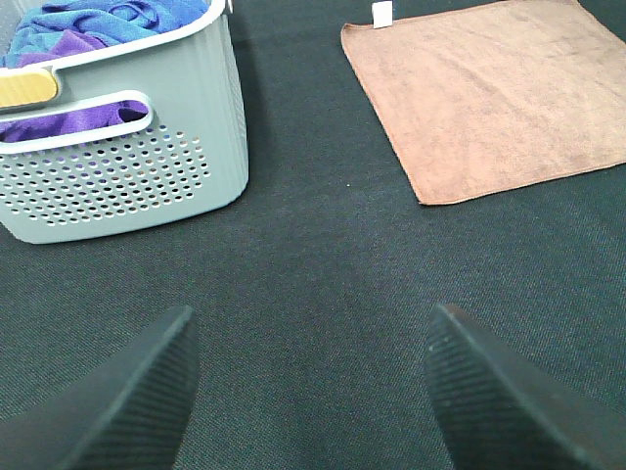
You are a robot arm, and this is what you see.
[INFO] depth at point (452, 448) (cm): 11
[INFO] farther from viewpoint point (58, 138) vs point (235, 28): point (235, 28)
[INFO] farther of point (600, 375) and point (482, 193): point (482, 193)
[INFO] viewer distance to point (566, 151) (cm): 50
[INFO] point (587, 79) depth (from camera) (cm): 57
